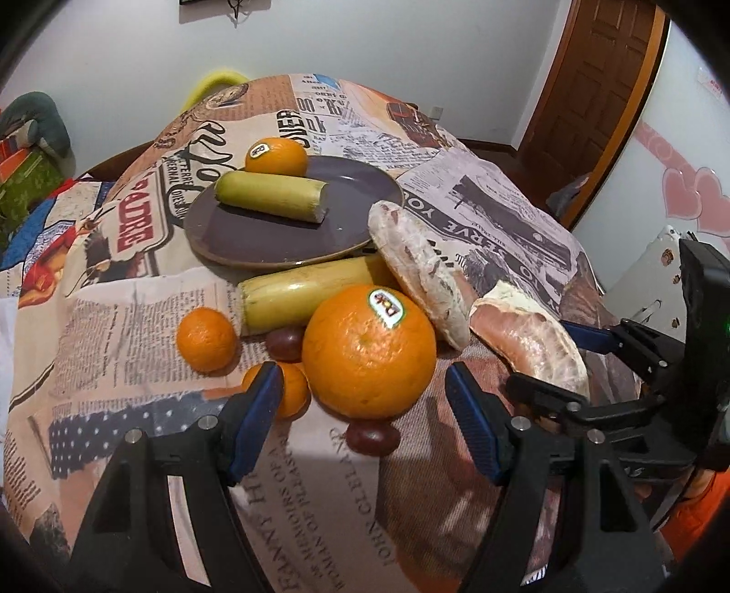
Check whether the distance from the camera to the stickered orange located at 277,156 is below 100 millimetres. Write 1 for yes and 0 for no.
0
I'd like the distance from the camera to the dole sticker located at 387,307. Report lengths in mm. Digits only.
121
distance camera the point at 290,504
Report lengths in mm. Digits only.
100
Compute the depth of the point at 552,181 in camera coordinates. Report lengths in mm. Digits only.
1632
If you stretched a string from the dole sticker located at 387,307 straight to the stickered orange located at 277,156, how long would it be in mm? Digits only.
188
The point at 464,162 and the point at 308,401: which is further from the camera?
point at 464,162
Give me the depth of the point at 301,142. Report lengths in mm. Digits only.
339
